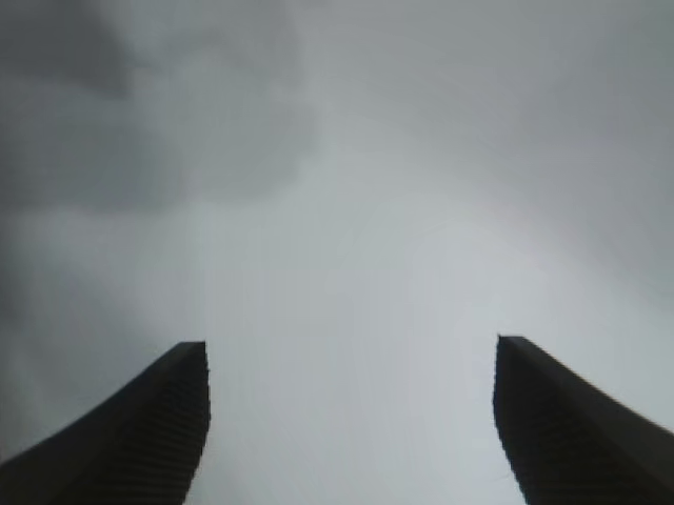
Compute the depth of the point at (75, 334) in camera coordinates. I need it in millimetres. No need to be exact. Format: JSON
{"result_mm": 277}

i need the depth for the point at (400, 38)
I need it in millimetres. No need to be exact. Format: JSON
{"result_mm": 261}

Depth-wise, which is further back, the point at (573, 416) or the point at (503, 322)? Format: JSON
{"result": "point at (503, 322)"}

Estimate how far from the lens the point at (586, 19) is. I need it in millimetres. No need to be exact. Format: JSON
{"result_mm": 264}

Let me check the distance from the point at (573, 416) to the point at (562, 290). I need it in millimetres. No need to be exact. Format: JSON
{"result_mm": 218}

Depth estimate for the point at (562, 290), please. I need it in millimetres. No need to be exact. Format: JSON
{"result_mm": 289}

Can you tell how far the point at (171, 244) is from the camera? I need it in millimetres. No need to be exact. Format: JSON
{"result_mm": 272}

